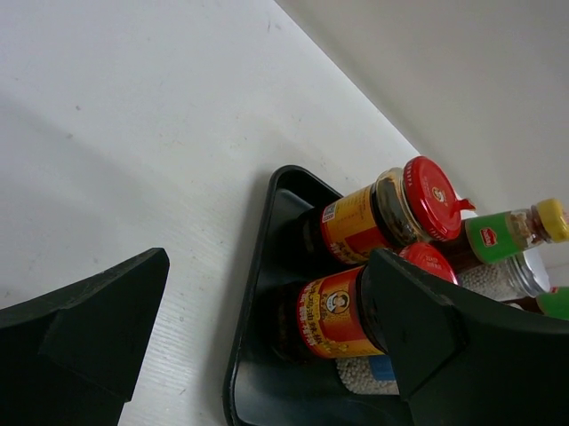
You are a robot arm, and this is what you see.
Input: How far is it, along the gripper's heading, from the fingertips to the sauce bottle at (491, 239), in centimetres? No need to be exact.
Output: 8 centimetres
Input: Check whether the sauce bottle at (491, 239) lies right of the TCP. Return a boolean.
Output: True
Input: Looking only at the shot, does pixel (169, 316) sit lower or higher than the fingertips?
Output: Lower
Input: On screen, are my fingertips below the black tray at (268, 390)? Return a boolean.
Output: False
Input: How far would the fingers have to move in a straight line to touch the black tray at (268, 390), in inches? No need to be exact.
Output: 6 inches
